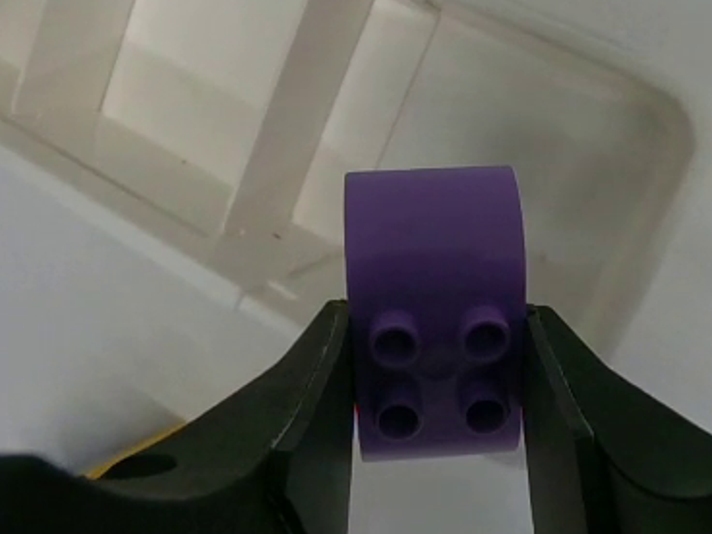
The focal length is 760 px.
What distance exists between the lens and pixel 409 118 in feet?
0.772

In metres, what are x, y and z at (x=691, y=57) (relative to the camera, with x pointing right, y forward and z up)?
(0.093, 0.199, 0.058)

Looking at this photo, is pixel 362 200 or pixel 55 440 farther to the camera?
pixel 55 440

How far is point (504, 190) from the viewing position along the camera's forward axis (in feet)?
0.441

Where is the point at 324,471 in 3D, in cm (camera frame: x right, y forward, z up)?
(-0.4, 10.2, -2.6)

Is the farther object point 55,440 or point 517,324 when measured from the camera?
point 55,440

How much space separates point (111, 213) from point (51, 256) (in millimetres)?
104

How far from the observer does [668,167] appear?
20.5 centimetres

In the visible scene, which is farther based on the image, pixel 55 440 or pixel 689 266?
pixel 55 440

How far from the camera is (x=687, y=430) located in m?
0.081

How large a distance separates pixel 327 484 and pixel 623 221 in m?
0.141

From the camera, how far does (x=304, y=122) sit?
23.2cm

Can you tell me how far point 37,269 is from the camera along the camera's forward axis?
0.314m

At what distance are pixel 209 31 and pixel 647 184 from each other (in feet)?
0.501

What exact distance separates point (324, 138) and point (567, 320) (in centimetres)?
9.5

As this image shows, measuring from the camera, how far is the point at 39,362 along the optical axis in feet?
1.051

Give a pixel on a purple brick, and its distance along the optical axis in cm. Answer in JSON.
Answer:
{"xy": [436, 238], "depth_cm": 13.1}

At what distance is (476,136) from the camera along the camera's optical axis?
0.228 m
